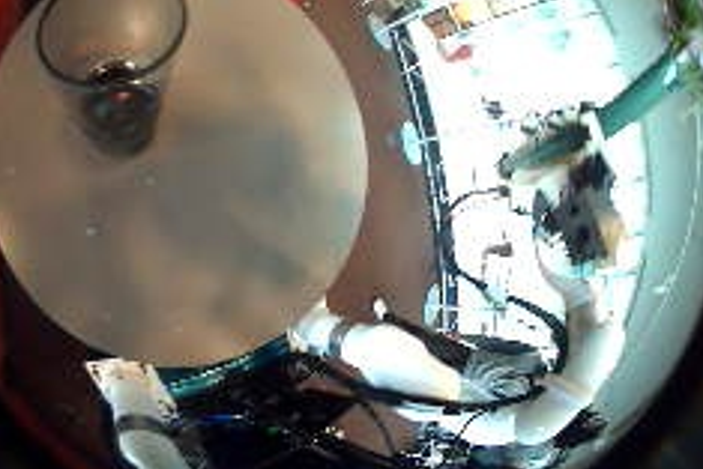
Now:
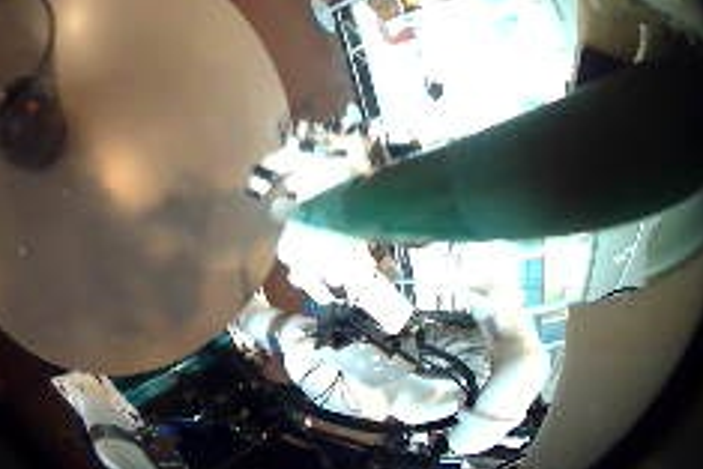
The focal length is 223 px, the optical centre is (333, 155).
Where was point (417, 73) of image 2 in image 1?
[474, 91]
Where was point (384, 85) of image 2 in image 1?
[441, 103]
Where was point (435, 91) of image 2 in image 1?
[493, 108]
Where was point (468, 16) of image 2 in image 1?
[523, 32]
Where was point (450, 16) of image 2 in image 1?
[503, 33]
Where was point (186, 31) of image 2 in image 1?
[269, 39]
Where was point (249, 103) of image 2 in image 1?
[325, 111]
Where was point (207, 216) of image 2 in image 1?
[283, 214]
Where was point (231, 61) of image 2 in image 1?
[310, 70]
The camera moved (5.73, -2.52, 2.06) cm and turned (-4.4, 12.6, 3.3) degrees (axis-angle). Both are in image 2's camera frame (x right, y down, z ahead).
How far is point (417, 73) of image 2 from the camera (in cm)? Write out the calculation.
In image 1: (474, 91)
Lens distortion: too large to triangulate
Depth by eye ≈ 343.6 cm
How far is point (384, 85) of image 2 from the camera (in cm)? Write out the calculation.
In image 1: (441, 103)
Lens distortion: too large to triangulate
Depth by eye ≈ 352.7 cm
